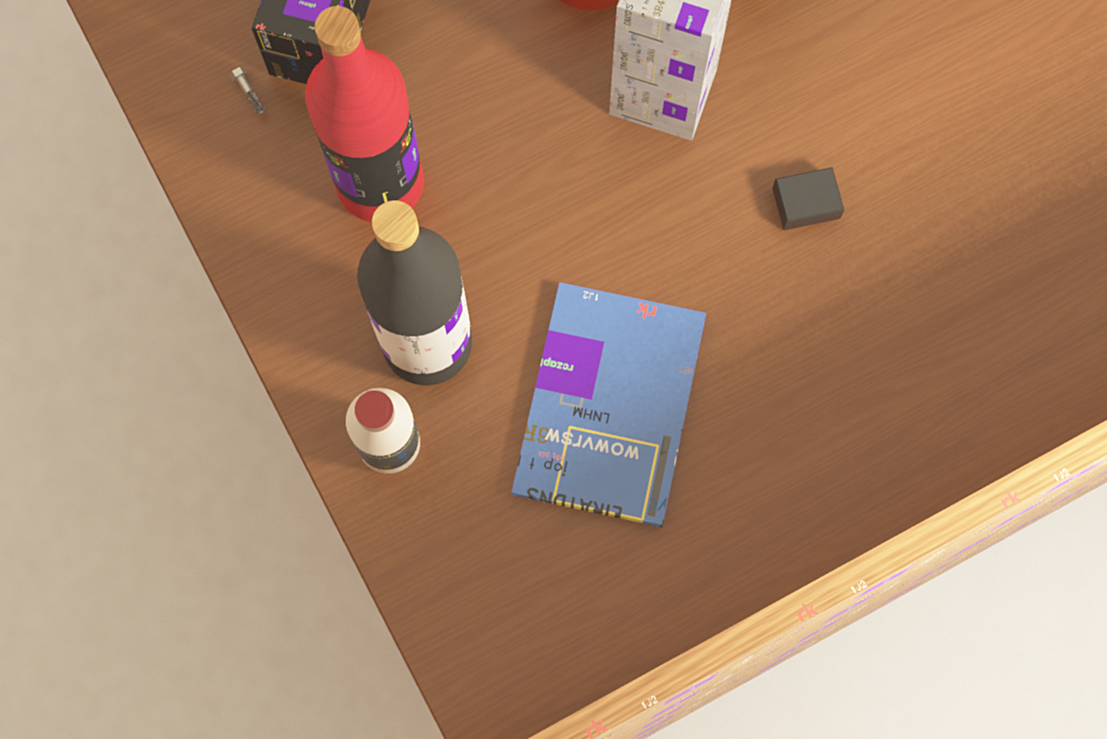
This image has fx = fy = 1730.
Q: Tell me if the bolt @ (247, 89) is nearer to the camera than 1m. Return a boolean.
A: False
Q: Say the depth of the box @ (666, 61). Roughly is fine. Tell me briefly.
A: The box @ (666, 61) sits about 1.4m away.
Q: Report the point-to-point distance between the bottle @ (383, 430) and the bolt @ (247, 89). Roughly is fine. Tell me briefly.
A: Roughly 0.4m in a straight line.
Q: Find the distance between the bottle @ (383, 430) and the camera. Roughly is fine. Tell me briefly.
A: It's about 1.3m away.
